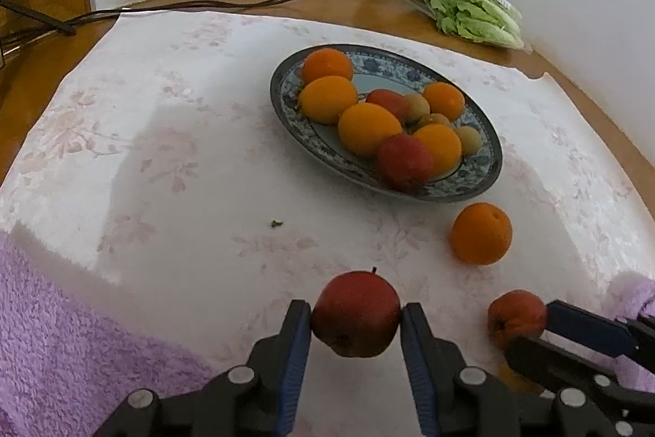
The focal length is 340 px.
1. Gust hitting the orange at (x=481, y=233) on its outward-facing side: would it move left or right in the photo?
Left.
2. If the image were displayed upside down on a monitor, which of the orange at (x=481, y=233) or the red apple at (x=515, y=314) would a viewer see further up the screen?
The red apple.
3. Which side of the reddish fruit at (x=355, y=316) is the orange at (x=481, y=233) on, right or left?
Right.
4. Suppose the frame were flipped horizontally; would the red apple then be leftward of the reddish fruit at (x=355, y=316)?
Yes.
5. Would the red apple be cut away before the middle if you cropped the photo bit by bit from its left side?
No.
